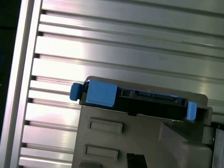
Which one is deeper in the image, the holder near (128, 128) or the disk near (138, 96)?
=> holder
Quick check: how far is the spot at (202, 101) from the spot at (81, 94) (centimetres)?
=> 23.4
So how far away from us is the spot at (29, 126) in this picture (centimetres)?
=> 33.2
Please estimate how far the disk near (138, 96) lies from the spot at (150, 97). (Unit: centimetres)
=> 1.1
what is distance of the spot at (45, 87) to the camera
(Unit: centimetres)
=> 33.4
How far off is the spot at (150, 97) from whoever took this picture (centimetres)?
=> 17.2
Would you say the spot at (202, 101) or the spot at (81, 94) is farther from the camera?
=> spot at (202, 101)
